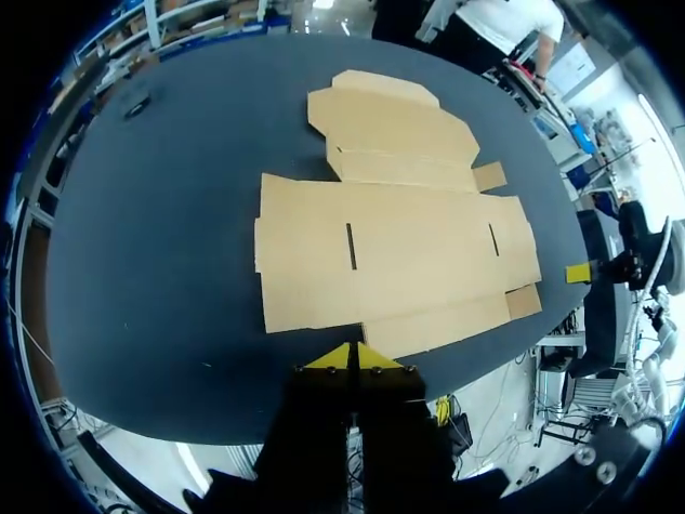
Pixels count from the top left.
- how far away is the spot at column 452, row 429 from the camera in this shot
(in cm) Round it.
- About 79 cm.
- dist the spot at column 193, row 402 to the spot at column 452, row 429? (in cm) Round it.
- About 119 cm.
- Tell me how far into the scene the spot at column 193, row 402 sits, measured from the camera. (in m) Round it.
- About 0.14 m.
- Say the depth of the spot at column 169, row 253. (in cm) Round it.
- About 17 cm.
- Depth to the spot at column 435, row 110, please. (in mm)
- About 301 mm.
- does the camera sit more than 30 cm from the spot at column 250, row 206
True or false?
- False.
